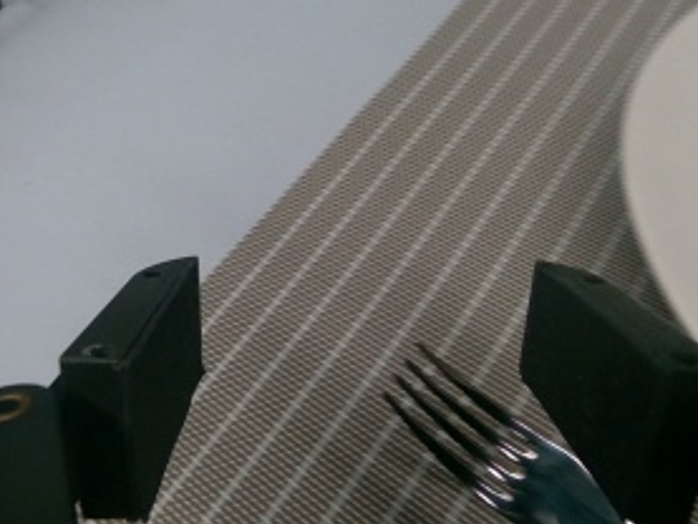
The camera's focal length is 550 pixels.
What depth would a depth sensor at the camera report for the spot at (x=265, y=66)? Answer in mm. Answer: 229 mm
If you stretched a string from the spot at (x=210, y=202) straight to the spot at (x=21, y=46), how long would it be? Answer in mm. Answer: 138 mm
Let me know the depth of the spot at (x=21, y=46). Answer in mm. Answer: 243 mm
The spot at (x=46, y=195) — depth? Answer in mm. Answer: 199 mm
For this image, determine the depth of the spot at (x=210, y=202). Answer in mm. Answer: 195 mm
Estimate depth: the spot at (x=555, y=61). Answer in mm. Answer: 226 mm
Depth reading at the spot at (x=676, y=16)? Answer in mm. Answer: 237 mm
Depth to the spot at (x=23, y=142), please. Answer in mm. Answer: 213 mm
